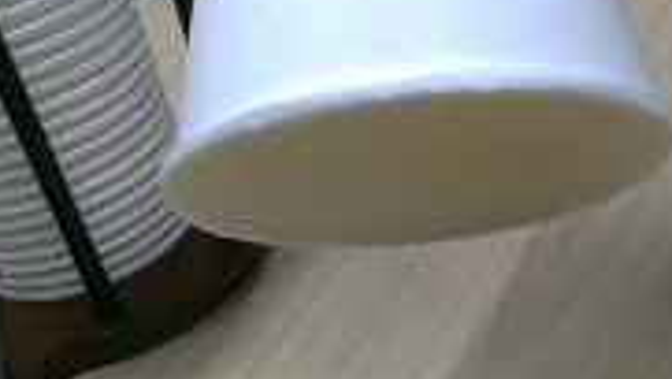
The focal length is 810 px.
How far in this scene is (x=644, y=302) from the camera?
0.204 m

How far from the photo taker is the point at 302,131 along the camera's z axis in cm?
11.3

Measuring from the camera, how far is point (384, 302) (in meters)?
0.224

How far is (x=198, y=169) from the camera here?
115 mm

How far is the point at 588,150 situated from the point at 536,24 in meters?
0.026

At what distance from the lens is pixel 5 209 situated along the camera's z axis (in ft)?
0.714

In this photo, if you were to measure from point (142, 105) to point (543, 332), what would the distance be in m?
0.126

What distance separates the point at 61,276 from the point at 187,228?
4.2 cm

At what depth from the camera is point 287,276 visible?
0.242m

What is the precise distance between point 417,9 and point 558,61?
1.8 centimetres

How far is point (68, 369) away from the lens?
0.722ft

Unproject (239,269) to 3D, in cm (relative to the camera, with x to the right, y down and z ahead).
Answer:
(-2.9, 2.4, 24.0)

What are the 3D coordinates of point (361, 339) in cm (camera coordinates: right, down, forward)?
(0.7, 4.0, 21.3)

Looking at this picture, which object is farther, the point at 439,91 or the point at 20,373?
the point at 20,373

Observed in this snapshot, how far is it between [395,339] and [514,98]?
4.82 inches

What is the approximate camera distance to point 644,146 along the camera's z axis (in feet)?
0.377

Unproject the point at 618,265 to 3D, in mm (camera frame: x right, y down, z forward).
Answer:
(76, 21, 218)

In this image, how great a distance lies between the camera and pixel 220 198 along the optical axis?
4.90 inches
